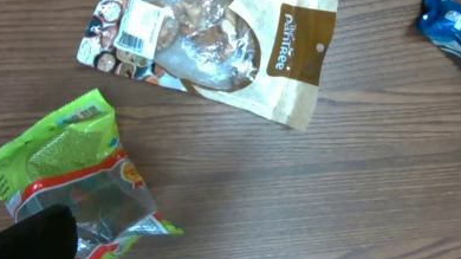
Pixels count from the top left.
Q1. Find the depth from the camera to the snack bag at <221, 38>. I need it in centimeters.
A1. 35.6 centimeters.

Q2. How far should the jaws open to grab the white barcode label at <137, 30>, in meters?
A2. 0.034 meters.

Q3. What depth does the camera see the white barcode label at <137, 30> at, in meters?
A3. 0.342 meters.

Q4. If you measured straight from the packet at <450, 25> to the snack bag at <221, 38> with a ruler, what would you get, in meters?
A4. 0.232 meters.

